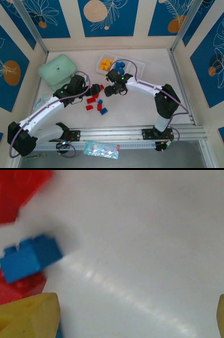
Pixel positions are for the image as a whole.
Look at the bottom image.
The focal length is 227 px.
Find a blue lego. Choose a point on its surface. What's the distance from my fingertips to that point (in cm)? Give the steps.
Where the fingertips would meet: pixel (139, 305), depth: about 9.4 cm
Blue lego: pixel (30, 257), depth: about 15.7 cm
Forward = object depth - fingertip depth = 15.7 - 9.4 = 6.3 cm
Right of the fingertips: about -7.4 cm
Down from the fingertips: about -1.0 cm
Distance = sqrt(forward^2 + right^2 + down^2) = sqrt(6.3^2 + (-7.4)^2 + (-1.0)^2) = 9.8 cm
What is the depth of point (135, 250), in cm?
17.4
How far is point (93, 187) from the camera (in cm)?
17.4
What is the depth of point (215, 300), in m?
0.167
